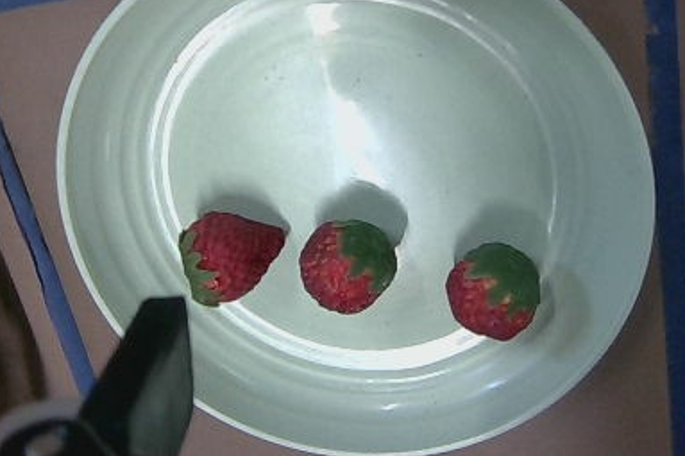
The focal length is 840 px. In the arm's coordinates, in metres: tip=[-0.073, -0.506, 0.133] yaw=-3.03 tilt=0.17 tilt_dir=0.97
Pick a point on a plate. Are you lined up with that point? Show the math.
Plate: at (315, 68)
Going straight down, the gripper lands at: (463, 107)
Gap right in the picture ≈ -0.049 m
Gap up in the picture ≈ 0.013 m
Picture right, in the arm's axes = (cos(yaw), sin(yaw)) = (cos(-3.03), sin(-3.03)) = (-0.994, -0.111)
Picture up, in the arm's axes = (-sin(yaw), cos(yaw)) = (0.111, -0.994)
Move = gap right × picture right + gap up × picture up = -0.049 × (-0.994, -0.111) + 0.013 × (0.111, -0.994) = (0.050, -0.007) m
Goal = tip + move = (-0.073, -0.506) + (0.050, -0.007) = (-0.023, -0.513) m
Length of the move = √(0.050² + (-0.007)²) = 0.050 m
Lined up (within 0.02 m)? 0.050 ≥ 0.02, so no
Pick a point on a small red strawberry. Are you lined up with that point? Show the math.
Small red strawberry: at (228, 247)
Going straight down, the gripper lands at: (463, 107)
Gap right in the picture ≈ -0.079 m
Gap up in the picture ≈ -0.046 m
Picture right, in the arm's axes = (cos(yaw), sin(yaw)) = (cos(-3.03), sin(-3.03)) = (-0.994, -0.111)
Picture up, in the arm's axes = (-sin(yaw), cos(yaw)) = (0.111, -0.994)
Move = gap right × picture right + gap up × picture up = -0.079 × (-0.994, -0.111) + (-0.046) × (0.111, -0.994) = (0.073, 0.054) m
Goal = tip + move = (-0.073, -0.506) + (0.073, 0.054) = (0.000, -0.452) m
Length of the move = √(0.073² + 0.054²) = 0.091 m
Lined up (within 0.02 m)? 0.091 ≥ 0.02, so no
